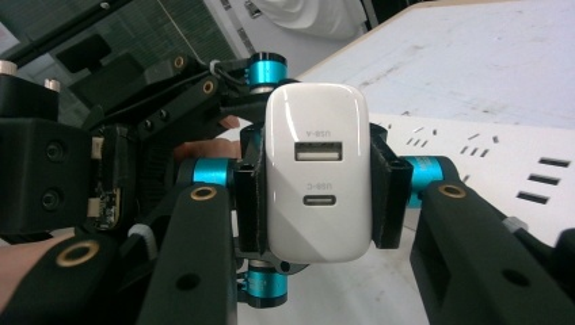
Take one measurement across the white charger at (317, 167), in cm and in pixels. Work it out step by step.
Physical size ≈ 5.7 cm
Edge pixels: (315, 84), (320, 261)
Apparent size = √((320 − 315)² + (261 − 84)²) = 177 px
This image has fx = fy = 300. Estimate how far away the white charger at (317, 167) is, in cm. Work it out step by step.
Depth = focal length × physical size / apparent size = 300 × 5.7 / 177 = 9.7 cm
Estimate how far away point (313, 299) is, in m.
0.20
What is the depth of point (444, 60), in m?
0.37
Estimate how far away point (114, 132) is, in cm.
13.6
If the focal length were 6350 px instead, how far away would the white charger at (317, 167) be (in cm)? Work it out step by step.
Depth = focal length × physical size / apparent size = 6350 × 5.7 / 177 = 204.5 cm
